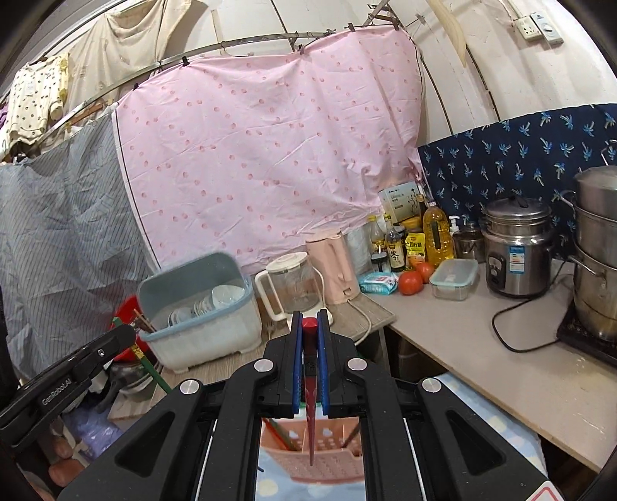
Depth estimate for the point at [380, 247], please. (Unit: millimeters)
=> about 1008 mm
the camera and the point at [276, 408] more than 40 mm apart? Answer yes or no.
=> yes
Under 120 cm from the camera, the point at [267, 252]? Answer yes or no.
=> yes
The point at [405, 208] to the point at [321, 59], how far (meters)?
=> about 0.813 m
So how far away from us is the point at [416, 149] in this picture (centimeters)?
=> about 103.3 cm
